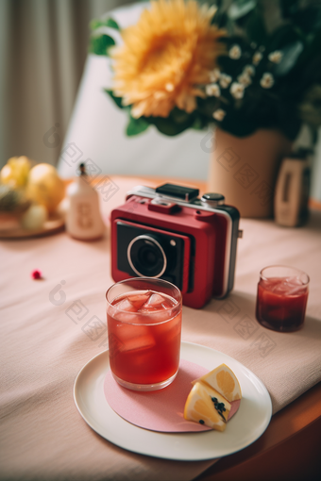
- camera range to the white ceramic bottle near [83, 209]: 973 millimetres
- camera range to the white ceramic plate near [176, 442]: 564 millimetres
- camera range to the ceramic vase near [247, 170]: 1035 millimetres
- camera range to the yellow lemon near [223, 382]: 605 millimetres
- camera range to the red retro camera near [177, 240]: 770 millimetres
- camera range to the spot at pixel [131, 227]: 806 millimetres
